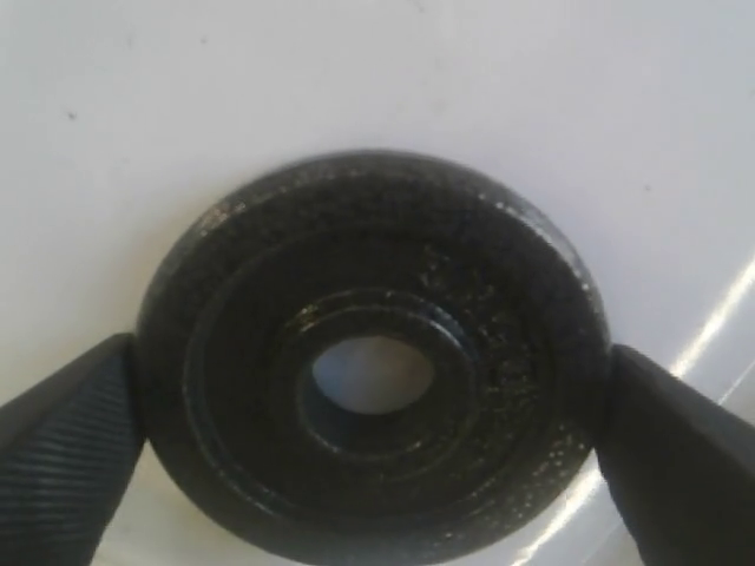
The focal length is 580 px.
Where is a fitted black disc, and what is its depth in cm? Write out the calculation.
Location: (413, 250)
Edge pixels: (138, 359), (606, 359)
Size in pixels = 606 - 138 = 468 px
True size ≈ 8.1 cm
Depth = focal length × true size / size in pixels = 580 × 8.1 / 468 = 10.0 cm
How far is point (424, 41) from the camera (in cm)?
10.2
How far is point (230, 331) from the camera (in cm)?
10.0
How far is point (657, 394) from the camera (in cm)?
9.2
